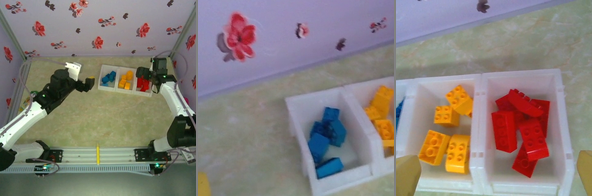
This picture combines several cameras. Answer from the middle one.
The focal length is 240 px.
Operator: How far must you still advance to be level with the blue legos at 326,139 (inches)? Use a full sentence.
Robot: Along the gripper's pointing direction, the blue legos at 326,139 lies ahead of the fingertips by 11.2 inches.
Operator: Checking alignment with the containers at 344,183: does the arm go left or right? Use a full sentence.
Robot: With the gripper as reference, the containers at 344,183 sits to the right.
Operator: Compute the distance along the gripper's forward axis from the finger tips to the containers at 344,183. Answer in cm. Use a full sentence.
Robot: The approach depth from the fingertips to the containers at 344,183 is about 20.2 centimetres.
